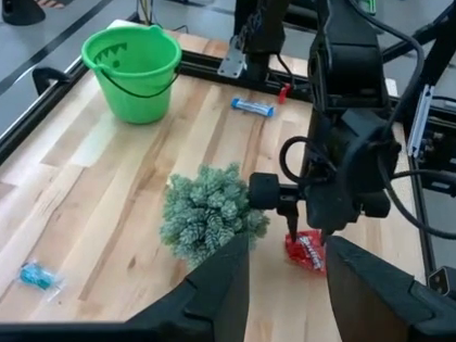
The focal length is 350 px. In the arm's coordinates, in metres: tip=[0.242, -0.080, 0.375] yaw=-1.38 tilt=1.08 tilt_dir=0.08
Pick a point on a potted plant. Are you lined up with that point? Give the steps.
Potted plant: at (212, 211)
Spot straight below the gripper: below the picture
Gap right in the picture: about -0.019 m
Gap up in the picture: about 0.208 m
Picture right, in the arm's axes = (cos(yaw), sin(yaw)) = (cos(-1.38), sin(-1.38)) = (0.190, -0.982)
Picture up, in the arm's axes = (-sin(yaw), cos(yaw)) = (0.982, 0.190)
Move = gap right * picture right + gap up * picture up = -0.019 * (0.190, -0.982) + 0.208 * (0.982, 0.190) = (0.201, 0.058) m
Target = tip + move = (0.242, -0.080) + (0.201, 0.058) = (0.443, -0.022) m
Length of the move = sqrt(0.201^2 + 0.058^2) = 0.209 m
Lined up (within 0.02 m)? 0.209 >= 0.02, so no
